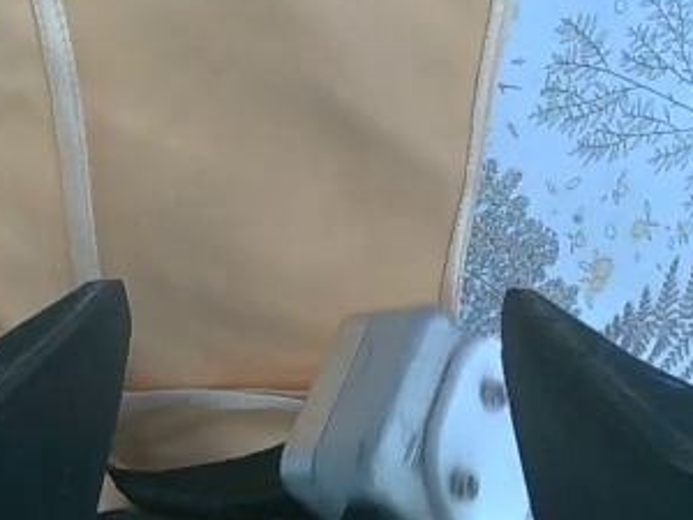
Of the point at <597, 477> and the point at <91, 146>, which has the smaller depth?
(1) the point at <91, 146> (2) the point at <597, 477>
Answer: 2
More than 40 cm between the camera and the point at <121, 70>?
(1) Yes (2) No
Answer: 2
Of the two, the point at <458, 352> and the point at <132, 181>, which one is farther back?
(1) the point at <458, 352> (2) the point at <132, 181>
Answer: 2
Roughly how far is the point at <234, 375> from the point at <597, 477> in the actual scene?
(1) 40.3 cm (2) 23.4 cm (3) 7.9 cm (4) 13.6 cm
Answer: 2
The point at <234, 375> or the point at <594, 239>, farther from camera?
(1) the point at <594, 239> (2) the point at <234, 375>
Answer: 1
